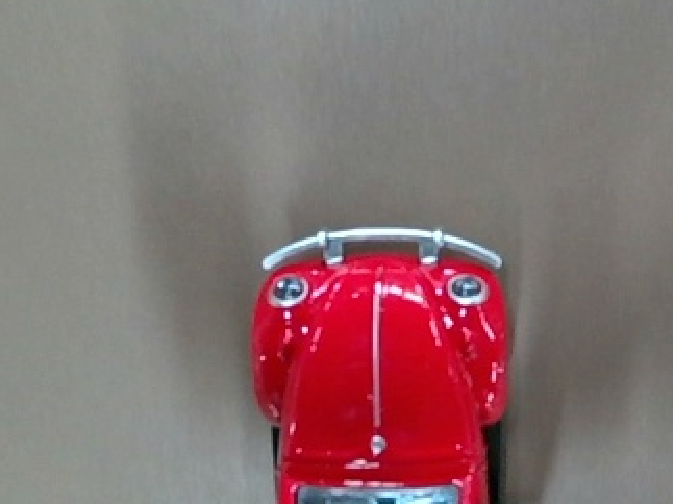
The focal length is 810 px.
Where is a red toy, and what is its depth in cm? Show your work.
Pixel: (382, 330)
Edges: (278, 483), (488, 483)
Span in the image = 488 − 278 = 210 px
Real span ≈ 3.4 cm
Depth = focal length × real span ÷ span in the image = 810 × 3.4 ÷ 210 = 13.1 cm
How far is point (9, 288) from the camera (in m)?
0.154
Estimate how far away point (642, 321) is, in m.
0.153
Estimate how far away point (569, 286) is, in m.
0.152
